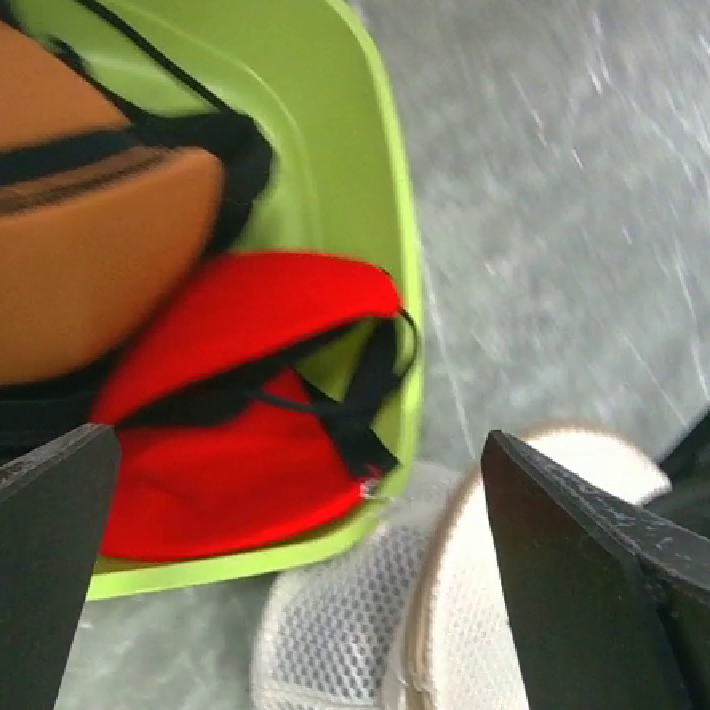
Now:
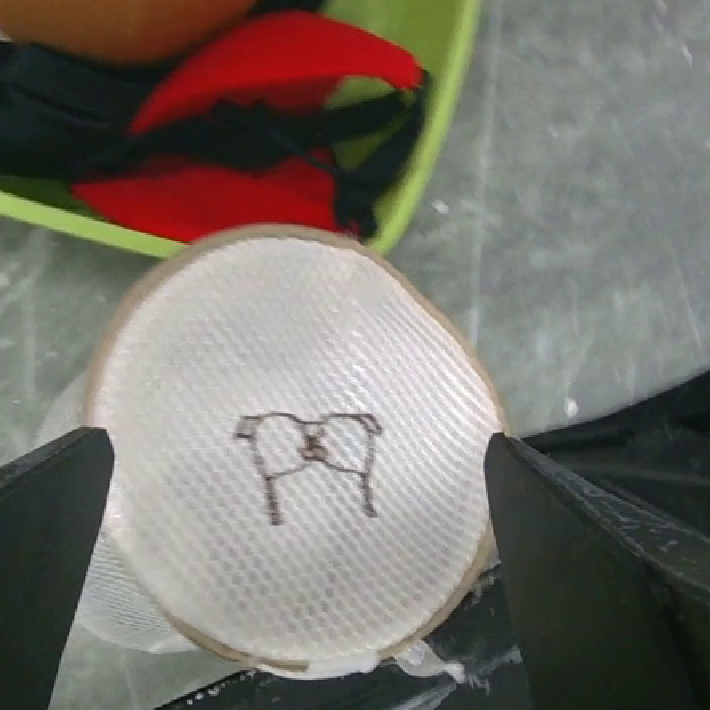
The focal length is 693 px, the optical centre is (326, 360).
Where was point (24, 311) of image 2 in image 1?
out of view
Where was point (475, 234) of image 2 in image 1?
[454, 398]
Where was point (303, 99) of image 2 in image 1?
hidden
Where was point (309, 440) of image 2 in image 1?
out of view
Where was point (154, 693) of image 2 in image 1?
out of view
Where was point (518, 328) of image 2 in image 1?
hidden
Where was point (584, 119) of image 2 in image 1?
[511, 246]
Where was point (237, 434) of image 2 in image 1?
out of view
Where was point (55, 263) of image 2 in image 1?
hidden
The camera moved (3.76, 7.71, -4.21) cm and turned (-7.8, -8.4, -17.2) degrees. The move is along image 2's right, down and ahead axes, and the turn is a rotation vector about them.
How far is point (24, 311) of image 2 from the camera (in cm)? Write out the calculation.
Match in image 1: out of view, so can't triangulate
Estimated depth ≈ 35.6 cm
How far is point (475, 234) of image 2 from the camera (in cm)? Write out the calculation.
Match in image 1: (454, 398)
Lens distortion: small
Corrected for the turn = (454, 398) rotated by (7.8, 8.4, 17.2) degrees = (557, 358)
Shift in y = 358 - 234 = 124 px
Pixels from centre = 358 - 360 = -2 px
Depth = (focal length · move down - pixels from centre · move ahead) / shift = (693 · 7.71 - (-2) · (-4.21)) / 124 = (5343.03 - 8.42) / 124 = 5334.61 / 124 = 43.0 cm
